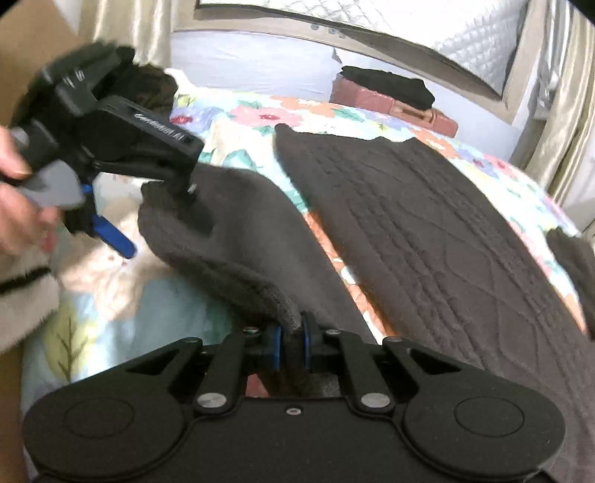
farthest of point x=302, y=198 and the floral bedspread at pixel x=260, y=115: the floral bedspread at pixel x=260, y=115
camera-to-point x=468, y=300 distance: 27 centimetres
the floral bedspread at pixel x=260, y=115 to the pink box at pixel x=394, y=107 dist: 50 centimetres
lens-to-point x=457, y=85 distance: 92 centimetres
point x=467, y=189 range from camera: 43 centimetres
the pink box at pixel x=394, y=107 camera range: 78 centimetres
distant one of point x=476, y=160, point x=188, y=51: point x=188, y=51
